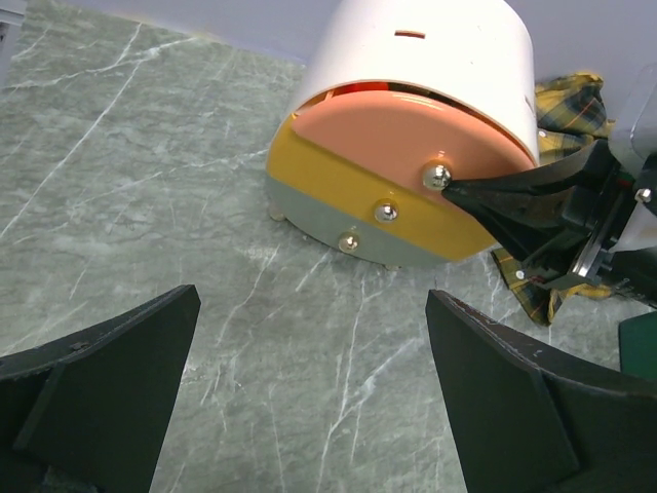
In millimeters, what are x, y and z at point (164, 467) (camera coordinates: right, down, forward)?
(-141, 189, 344)

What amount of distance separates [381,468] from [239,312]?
219mm

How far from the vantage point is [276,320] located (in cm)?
42.8

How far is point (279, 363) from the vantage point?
1.358 ft

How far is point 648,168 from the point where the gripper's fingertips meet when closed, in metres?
0.142

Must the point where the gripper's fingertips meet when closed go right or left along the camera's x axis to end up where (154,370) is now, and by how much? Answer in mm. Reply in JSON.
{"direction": "left", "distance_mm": 43}

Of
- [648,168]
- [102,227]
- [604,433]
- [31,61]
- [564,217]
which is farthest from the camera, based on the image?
[31,61]

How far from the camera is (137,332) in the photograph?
4.04 inches

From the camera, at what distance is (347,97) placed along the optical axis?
269 mm

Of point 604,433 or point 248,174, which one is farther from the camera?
point 248,174

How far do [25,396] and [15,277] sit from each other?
1.201 feet

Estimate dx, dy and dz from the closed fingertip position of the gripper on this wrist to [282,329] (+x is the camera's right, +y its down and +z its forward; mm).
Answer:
(-41, 67, 278)

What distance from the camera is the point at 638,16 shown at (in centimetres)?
55.2

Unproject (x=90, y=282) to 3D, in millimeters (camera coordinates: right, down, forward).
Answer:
(-222, 32, 374)

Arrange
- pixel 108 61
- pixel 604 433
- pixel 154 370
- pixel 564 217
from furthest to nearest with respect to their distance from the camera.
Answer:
pixel 108 61 → pixel 564 217 → pixel 154 370 → pixel 604 433

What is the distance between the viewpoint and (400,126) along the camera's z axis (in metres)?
0.275

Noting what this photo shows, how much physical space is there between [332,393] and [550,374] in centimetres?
37.6

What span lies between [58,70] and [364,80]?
0.371 metres

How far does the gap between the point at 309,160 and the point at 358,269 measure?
19.1cm

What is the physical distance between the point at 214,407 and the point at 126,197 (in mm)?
229

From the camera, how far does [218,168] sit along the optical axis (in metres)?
0.467

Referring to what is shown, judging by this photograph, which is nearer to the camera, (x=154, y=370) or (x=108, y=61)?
(x=154, y=370)

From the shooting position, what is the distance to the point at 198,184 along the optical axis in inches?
17.73

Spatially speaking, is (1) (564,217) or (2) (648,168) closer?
(2) (648,168)

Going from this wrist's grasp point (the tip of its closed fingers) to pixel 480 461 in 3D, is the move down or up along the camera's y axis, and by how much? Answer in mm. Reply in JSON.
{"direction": "down", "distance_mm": 34}

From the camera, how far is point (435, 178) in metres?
0.297

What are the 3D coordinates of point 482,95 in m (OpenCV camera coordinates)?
(0.110, -0.109, 0.281)
